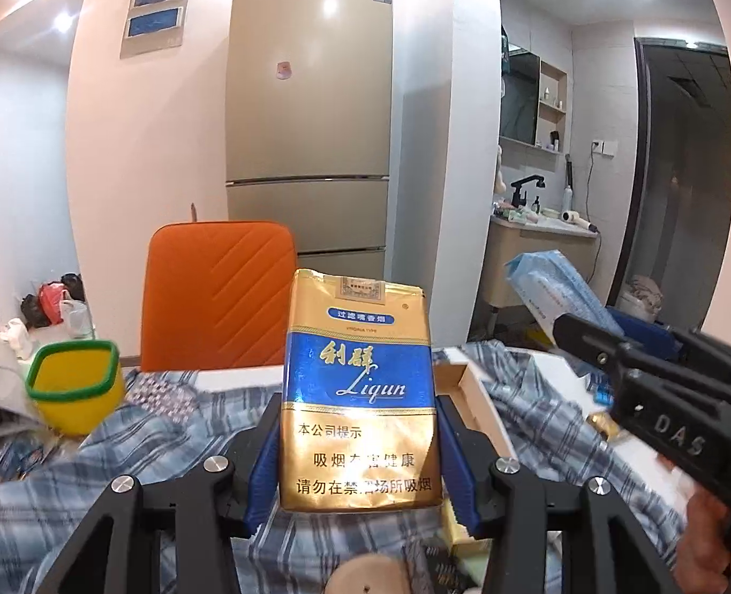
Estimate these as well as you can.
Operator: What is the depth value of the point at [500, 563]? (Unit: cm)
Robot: It's 4.5 cm away.
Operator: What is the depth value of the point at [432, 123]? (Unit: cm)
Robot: It's 118.8 cm away.
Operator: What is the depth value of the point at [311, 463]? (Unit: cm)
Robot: It's 8.9 cm away.
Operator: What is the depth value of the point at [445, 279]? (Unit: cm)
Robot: It's 134.4 cm away.
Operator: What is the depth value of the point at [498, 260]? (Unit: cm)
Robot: It's 141.1 cm away.
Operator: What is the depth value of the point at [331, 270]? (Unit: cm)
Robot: It's 110.4 cm away.
